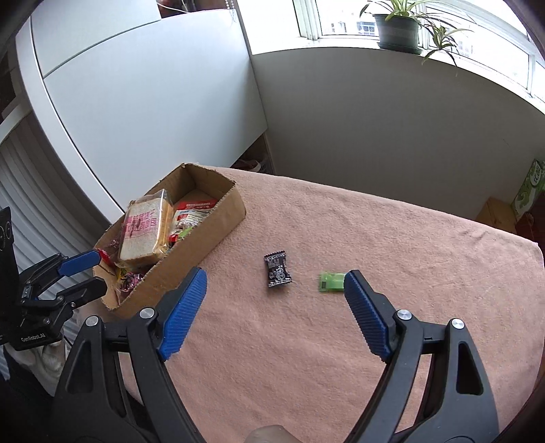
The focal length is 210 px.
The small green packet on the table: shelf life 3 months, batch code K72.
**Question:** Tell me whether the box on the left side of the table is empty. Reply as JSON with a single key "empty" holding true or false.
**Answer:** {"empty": false}

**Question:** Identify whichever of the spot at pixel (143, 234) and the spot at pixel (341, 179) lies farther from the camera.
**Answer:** spot at pixel (341, 179)

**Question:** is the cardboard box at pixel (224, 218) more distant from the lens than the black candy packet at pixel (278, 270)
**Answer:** Yes

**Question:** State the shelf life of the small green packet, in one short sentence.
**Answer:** The small green packet has a shelf life of 3 months.

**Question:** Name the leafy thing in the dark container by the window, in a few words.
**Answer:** A potted plant

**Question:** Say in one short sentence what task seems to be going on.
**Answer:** Small packets on the table seem to be getting picked up, perhaps to be put in the box of packaged goods.

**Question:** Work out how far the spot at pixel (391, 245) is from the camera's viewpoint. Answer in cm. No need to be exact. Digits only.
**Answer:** 24

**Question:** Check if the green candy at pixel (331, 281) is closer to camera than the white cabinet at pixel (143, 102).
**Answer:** Yes

